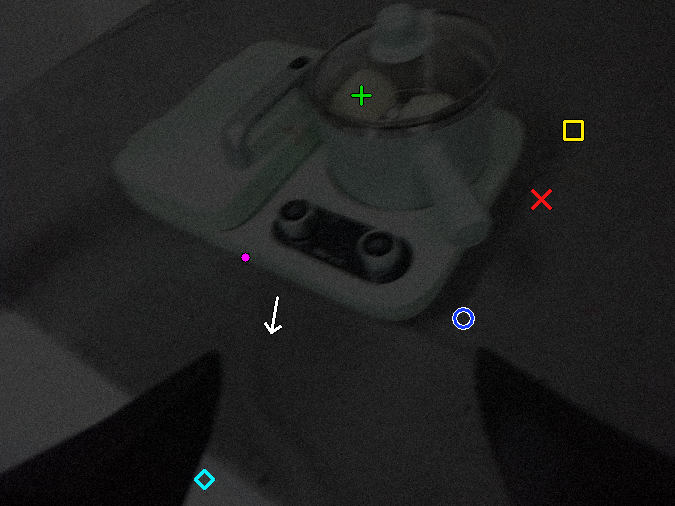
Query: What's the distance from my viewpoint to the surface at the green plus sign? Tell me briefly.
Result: Roughly 16.5 inches.
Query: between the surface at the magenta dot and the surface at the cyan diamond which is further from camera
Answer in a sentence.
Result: The surface at the magenta dot sits farther back.
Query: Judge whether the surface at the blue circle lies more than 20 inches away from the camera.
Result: No
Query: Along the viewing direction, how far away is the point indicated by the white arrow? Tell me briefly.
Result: 16.8 inches, roughly.
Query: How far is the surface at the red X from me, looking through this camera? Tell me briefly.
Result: 18.5 inches from the camera.
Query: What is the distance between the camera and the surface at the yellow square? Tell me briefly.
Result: Close to 20.7 inches.
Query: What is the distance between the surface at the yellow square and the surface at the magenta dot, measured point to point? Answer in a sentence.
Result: It's about 15.0 inches.
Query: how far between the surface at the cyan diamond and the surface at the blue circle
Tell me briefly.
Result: Close to 9.4 inches.
